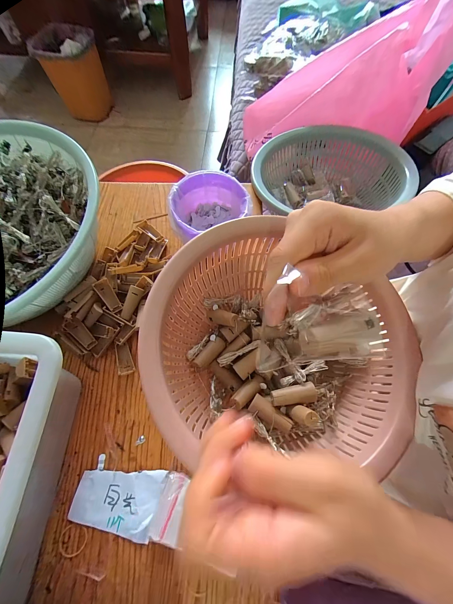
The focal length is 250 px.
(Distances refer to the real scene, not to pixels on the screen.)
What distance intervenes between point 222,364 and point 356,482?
207mm

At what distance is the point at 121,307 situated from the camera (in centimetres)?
36.0

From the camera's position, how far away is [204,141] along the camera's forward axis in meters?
1.276

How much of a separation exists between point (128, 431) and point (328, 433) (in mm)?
246

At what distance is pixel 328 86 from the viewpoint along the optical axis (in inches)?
19.33

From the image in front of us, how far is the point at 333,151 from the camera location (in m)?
0.540

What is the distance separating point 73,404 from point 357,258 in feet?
1.205

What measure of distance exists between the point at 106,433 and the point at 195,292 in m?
0.214

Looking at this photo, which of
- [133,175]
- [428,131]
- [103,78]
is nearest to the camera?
[428,131]

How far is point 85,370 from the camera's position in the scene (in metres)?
0.352

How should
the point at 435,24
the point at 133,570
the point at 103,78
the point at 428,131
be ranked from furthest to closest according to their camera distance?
the point at 103,78 → the point at 428,131 → the point at 435,24 → the point at 133,570

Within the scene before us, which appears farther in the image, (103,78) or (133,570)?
(103,78)

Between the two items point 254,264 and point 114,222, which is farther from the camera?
point 114,222

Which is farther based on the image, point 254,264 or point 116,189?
point 116,189

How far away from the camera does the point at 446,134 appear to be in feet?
1.982

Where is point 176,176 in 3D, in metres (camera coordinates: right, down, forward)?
(-0.145, -0.366, 0.729)

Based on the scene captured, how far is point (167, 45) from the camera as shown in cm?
119.3

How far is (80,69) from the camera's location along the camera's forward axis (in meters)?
1.079

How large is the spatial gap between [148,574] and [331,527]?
0.289m

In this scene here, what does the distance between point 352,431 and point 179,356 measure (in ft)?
0.687

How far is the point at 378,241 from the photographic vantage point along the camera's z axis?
0.146m

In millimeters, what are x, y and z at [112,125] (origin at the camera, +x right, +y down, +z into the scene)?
(-577, -893, 1269)

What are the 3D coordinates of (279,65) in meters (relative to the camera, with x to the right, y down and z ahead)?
(0.130, -0.575, 0.610)
